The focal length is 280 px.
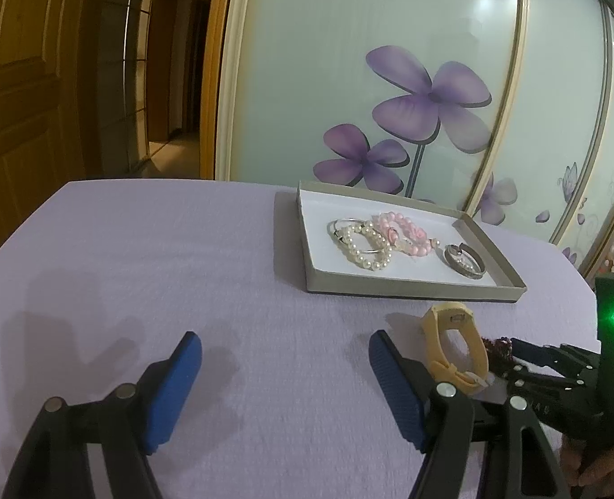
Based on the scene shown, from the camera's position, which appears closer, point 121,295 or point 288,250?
point 121,295

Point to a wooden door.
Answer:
(6, 109)

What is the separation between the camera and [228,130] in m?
0.63

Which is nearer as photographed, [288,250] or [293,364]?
[293,364]

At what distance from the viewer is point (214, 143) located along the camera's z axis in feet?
2.12

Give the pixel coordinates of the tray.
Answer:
[399, 286]

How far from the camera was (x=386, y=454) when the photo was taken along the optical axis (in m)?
0.14

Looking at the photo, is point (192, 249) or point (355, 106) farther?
point (355, 106)

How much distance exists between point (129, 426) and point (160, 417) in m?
0.01

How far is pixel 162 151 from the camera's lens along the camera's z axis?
103.25 inches

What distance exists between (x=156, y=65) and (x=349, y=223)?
3116 mm

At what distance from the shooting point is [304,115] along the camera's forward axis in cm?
65.0

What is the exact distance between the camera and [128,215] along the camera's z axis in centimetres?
28.7

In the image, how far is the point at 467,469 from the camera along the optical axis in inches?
4.89

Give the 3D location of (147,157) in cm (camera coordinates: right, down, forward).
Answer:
(-161.5, -97.8, 236.5)

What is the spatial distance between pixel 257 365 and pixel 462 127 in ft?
2.81

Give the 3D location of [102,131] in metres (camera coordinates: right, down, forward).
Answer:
(-1.344, -0.827, 1.344)

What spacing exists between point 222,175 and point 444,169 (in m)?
0.67

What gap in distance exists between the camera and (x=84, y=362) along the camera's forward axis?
13.8 centimetres
